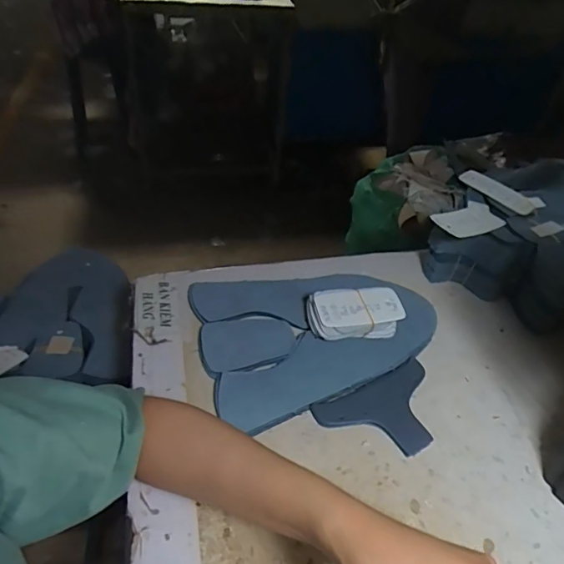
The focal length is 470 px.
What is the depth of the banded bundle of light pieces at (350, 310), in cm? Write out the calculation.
Edges: (306, 316), (405, 312)
Physical span ~ 11.8 cm
Apparent span = sqrt((405 - 306)**2 + (316 - 312)**2) = 99 px
Depth = focal length * physical span / apparent span = 470 * 11.8 / 99 = 56.0 cm
